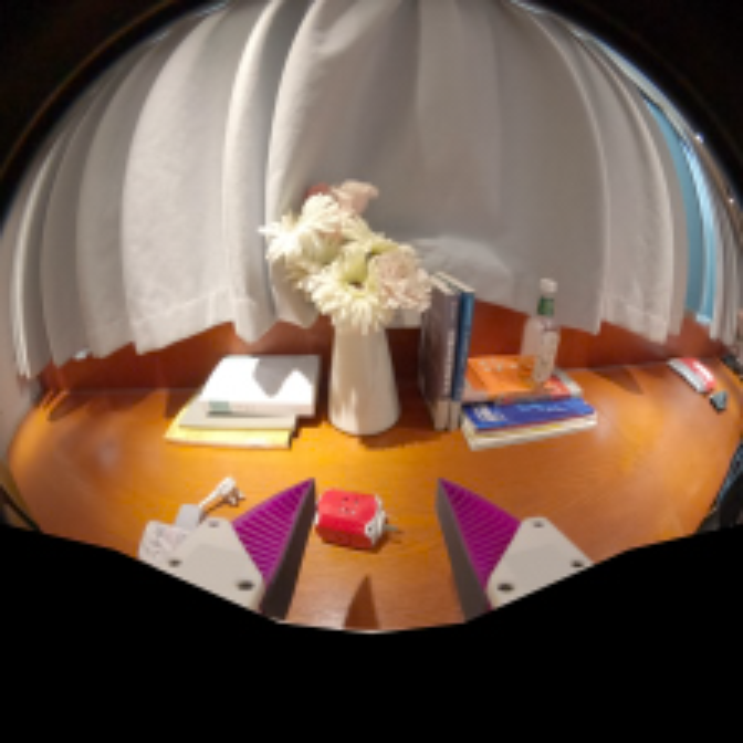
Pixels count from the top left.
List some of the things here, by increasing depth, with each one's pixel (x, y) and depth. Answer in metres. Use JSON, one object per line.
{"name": "red cylindrical object", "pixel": [346, 519], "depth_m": 0.285}
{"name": "white charger cable", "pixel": [190, 515], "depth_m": 0.288}
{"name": "white flower", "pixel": [346, 293], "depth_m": 0.324}
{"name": "white flower", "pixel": [313, 237], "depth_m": 0.324}
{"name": "white flower", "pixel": [403, 283], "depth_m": 0.331}
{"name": "white flower", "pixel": [356, 230], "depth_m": 0.353}
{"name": "blue book", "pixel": [466, 296], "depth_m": 0.378}
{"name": "glass bottle", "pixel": [542, 336], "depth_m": 0.447}
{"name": "yellow book", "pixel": [180, 436], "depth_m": 0.454}
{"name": "white vase", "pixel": [363, 389], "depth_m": 0.458}
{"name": "blue book", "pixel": [485, 416], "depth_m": 0.471}
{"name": "white book", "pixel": [194, 416], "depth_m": 0.489}
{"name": "white book", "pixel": [243, 383], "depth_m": 0.510}
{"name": "orange book", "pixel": [495, 379], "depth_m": 0.528}

